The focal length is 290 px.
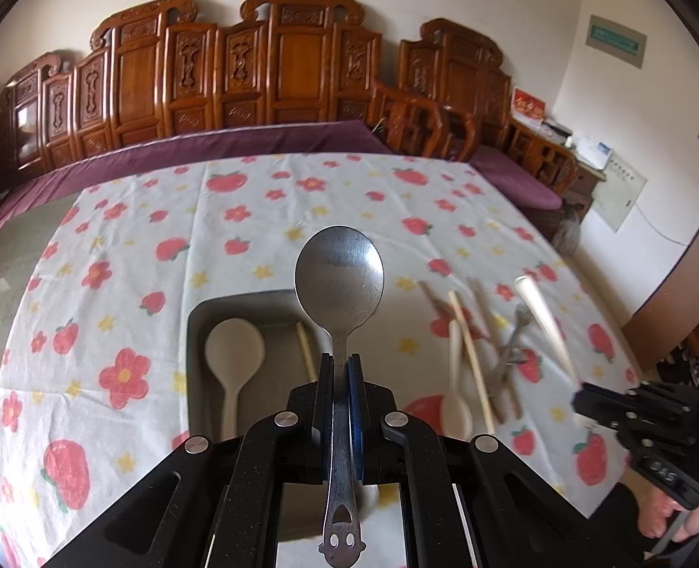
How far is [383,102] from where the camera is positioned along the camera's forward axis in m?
1.02

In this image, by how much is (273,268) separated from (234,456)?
0.30 meters

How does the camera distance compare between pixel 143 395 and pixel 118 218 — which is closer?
pixel 143 395

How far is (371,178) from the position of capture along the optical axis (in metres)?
0.56

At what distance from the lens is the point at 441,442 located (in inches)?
2.80

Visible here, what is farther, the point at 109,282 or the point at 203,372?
the point at 109,282

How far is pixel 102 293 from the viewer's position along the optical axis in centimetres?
28.1

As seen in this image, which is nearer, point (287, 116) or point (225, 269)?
point (225, 269)

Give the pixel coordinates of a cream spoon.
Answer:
(234,352)

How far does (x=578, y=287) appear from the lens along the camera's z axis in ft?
1.47

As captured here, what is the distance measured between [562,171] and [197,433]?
1.59 metres

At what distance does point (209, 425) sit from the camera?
20.9 cm

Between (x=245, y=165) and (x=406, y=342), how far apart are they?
0.47m

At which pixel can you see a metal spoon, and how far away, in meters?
[339,276], 0.135 meters

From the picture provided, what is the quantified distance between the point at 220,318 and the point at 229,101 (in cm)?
109.9

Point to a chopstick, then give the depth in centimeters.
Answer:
(305, 354), 27.9 centimeters

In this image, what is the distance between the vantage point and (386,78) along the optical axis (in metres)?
1.10

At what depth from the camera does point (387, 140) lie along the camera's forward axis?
103.0 centimetres

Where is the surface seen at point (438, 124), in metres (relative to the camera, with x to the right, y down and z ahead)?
(0.256, -0.454, 0.710)

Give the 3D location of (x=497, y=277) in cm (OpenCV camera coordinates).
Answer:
(23.5, -1.1, 41.6)

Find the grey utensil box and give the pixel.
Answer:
(242, 307)
